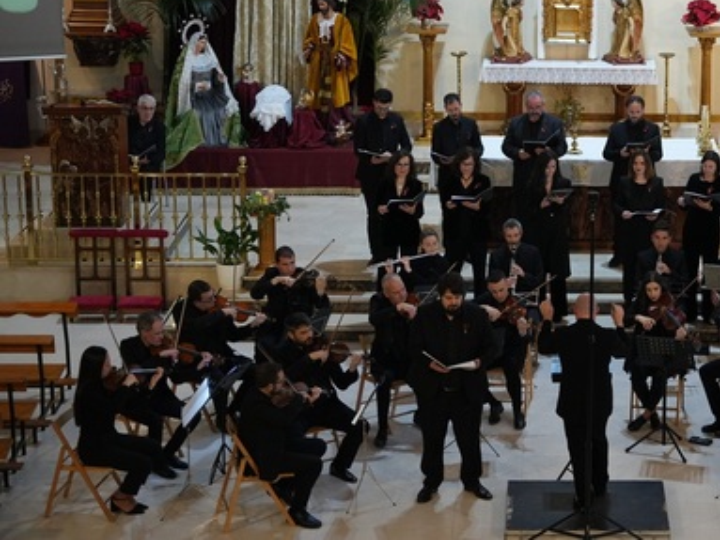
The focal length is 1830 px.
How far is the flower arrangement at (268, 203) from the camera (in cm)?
1504.7
